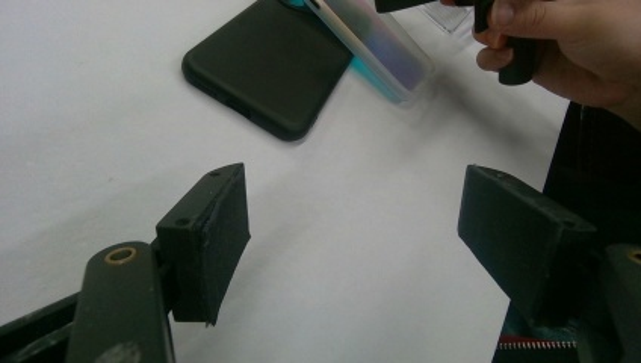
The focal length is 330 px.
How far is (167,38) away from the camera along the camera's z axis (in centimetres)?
18.6

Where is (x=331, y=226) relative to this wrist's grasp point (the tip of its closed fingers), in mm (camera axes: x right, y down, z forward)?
(-4, 21, 57)

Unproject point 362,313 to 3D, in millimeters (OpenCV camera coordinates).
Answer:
(19, 61, 152)

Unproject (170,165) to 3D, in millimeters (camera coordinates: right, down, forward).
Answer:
(-69, -7, 149)

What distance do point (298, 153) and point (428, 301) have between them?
0.343 ft

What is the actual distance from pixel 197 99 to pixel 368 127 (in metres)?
0.108

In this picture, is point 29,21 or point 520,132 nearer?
point 29,21

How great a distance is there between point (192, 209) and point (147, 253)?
1.2 centimetres

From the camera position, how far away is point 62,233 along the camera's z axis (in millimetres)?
119

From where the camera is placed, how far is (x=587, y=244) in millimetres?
67

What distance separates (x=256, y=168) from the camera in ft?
0.549

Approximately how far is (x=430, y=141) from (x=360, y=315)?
14.3 centimetres

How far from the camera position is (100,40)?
0.168 meters

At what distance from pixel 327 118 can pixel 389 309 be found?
116 millimetres

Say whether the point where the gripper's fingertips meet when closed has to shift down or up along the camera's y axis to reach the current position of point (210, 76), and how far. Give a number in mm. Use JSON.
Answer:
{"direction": "up", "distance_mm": 58}

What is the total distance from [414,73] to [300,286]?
0.199 meters

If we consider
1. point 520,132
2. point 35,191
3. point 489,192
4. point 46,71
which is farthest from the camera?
point 520,132

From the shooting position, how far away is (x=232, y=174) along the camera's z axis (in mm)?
90

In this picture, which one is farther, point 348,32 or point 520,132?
point 520,132

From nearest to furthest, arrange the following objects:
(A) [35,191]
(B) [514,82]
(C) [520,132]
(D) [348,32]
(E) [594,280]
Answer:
(E) [594,280], (A) [35,191], (D) [348,32], (B) [514,82], (C) [520,132]

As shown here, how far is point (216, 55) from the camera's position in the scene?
18.3 cm

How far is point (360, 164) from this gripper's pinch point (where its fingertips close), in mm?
90

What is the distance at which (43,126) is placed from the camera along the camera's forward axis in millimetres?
135

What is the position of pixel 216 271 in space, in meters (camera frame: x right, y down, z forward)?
(-0.024, 0.021, 0.075)

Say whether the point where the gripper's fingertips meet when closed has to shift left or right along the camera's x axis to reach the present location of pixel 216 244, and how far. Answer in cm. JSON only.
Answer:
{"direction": "left", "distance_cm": 3.4}

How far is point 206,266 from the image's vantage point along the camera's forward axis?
6.9cm

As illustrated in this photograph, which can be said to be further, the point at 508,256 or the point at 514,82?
the point at 514,82
